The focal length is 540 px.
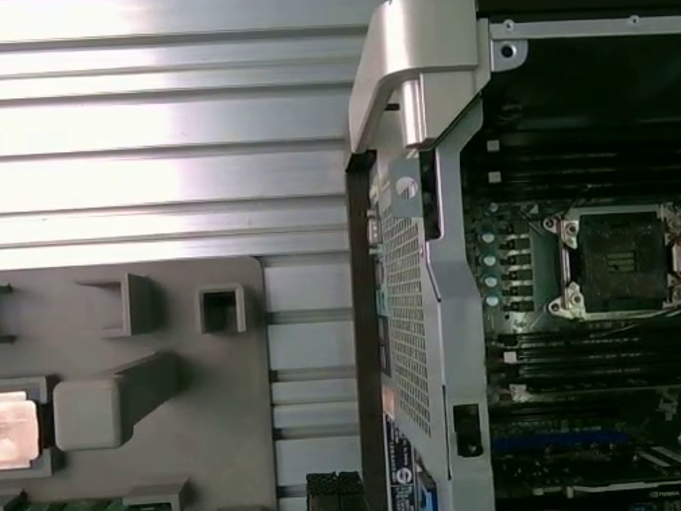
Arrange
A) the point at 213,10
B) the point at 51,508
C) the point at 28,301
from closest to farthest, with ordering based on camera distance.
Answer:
the point at 51,508 < the point at 28,301 < the point at 213,10

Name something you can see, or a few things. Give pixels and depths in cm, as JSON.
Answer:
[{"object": "dark square socket", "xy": [619, 263], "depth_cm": 36.7}, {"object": "cpu", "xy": [6, 433], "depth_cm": 32.2}, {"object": "green strip", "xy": [57, 510], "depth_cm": 32.0}]

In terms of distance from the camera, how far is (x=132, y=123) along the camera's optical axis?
0.37 m

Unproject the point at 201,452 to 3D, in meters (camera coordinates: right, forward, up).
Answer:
(-0.093, 0.348, -0.133)

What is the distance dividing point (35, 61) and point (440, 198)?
314 mm

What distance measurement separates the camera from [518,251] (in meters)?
0.36

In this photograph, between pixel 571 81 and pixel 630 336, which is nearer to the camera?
pixel 571 81

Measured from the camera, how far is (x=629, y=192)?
0.37 m

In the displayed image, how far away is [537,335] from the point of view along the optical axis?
0.36m

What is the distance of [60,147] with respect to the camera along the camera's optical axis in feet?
1.19

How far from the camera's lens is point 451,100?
0.21 metres

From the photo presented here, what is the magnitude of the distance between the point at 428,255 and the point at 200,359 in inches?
7.84

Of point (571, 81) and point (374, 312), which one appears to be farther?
point (374, 312)

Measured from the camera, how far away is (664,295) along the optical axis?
1.200 feet

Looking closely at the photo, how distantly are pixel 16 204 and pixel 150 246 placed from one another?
9.8 centimetres

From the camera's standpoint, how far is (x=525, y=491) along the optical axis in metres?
0.29

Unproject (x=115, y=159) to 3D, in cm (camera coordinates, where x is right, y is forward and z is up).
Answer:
(-15.7, 36.7, 6.7)

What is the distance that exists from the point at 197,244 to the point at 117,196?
6.5 centimetres
